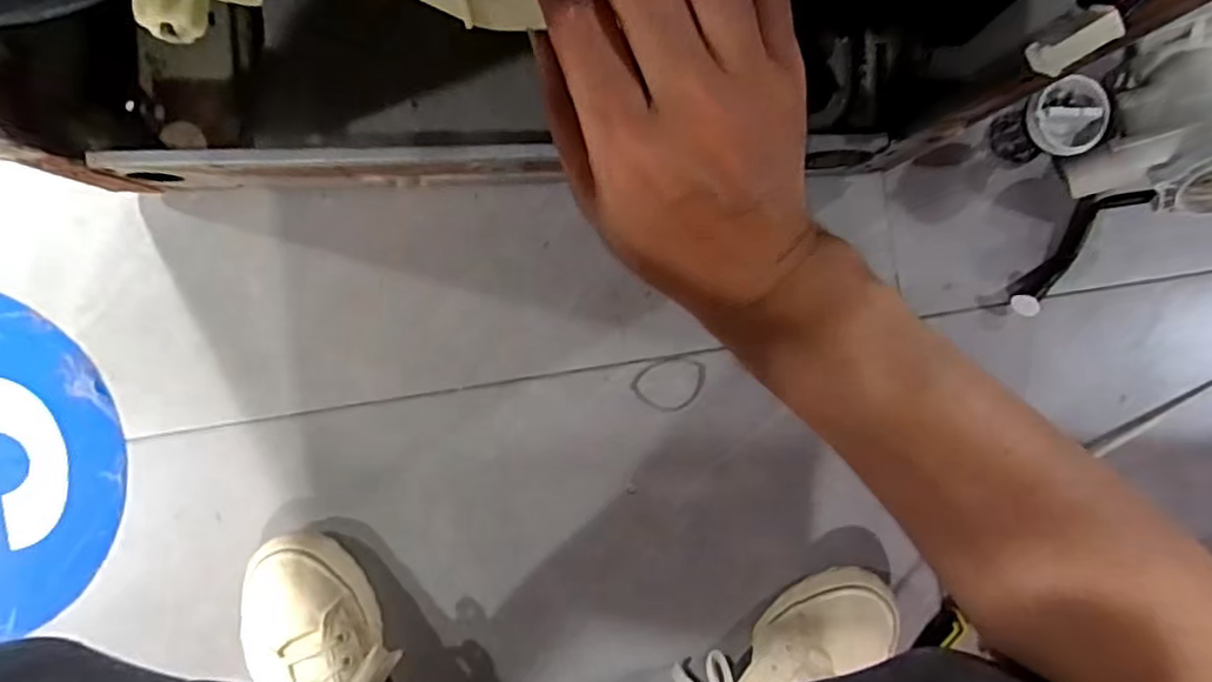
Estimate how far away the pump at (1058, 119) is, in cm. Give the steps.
Opposite edges: (993, 154), (1106, 86)
Real size: about 10.7 cm
Size in the image = sqrt((1106 - 993)^2 + (154 - 86)^2) = 132 px
Focal length: about 680 px
Distance from the camera = focal length * real size / size in the image = 680 * 10.7 / 132 = 55.1 cm
